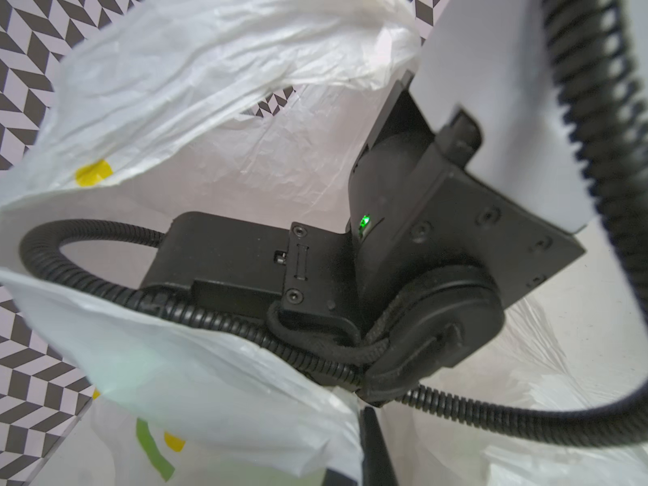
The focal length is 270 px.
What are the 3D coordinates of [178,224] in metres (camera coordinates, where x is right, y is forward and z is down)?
(-0.055, 0.111, -0.006)

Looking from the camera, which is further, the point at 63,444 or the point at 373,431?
the point at 63,444

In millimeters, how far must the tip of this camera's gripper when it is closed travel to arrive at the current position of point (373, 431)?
18

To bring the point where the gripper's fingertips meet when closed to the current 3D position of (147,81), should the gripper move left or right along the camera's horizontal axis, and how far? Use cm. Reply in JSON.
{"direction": "left", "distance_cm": 6.2}

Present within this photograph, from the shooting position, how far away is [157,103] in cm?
9.5

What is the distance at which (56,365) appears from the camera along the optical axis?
0.380m

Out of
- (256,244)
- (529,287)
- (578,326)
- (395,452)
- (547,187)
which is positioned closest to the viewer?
(547,187)

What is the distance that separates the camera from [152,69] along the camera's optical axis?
0.304ft

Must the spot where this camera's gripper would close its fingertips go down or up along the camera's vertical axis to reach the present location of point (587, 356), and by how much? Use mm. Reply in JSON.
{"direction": "down", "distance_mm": 44}

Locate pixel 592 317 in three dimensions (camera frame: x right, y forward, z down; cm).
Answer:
(27.7, 24.9, 7.1)

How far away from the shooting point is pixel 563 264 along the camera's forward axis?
0.078 meters

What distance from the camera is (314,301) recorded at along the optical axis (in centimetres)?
10.4

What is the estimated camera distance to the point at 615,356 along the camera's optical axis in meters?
0.222

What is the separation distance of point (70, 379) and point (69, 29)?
1.386 ft

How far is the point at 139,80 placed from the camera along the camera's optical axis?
9.3 centimetres

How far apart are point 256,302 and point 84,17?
50.6 centimetres

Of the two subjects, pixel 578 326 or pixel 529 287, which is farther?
pixel 578 326

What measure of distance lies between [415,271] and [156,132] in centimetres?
9.6

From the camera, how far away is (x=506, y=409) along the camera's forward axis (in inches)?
3.28

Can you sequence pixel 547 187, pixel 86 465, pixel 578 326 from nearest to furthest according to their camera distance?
pixel 547 187 → pixel 578 326 → pixel 86 465

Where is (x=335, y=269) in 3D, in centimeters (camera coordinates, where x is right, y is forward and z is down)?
(0.6, 11.7, 1.2)

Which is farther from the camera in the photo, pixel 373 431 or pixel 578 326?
pixel 578 326

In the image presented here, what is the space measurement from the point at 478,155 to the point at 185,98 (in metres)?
0.093

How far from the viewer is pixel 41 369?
369 mm

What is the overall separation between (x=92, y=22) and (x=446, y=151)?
1.774ft

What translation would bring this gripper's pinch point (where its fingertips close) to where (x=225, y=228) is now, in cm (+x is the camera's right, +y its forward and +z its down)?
(-4.9, 2.9, -6.2)
